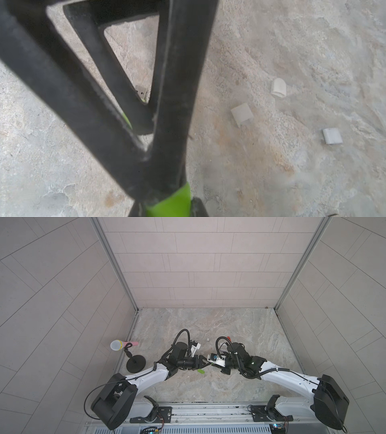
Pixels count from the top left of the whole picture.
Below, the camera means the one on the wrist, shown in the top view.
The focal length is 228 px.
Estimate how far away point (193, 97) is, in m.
0.064
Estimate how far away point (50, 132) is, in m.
0.208
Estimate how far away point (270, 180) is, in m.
0.235
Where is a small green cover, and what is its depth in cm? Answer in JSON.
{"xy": [168, 211], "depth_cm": 8.4}
